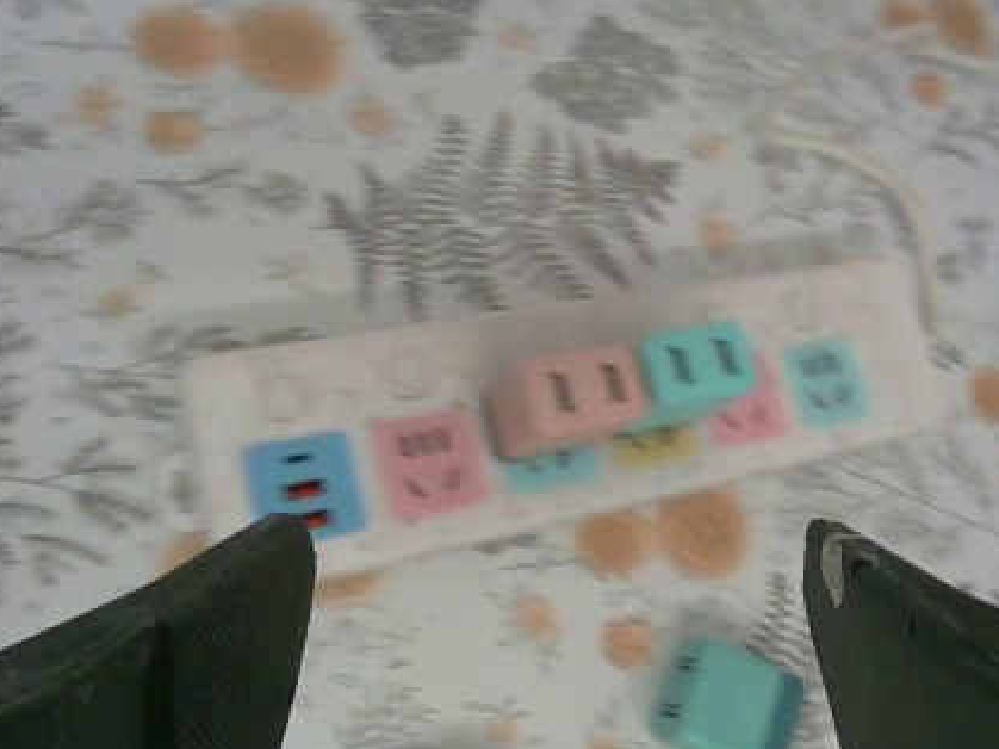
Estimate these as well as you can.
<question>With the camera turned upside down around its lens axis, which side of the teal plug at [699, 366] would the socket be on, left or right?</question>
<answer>right</answer>
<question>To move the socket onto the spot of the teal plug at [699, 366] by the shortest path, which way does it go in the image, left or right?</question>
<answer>right</answer>
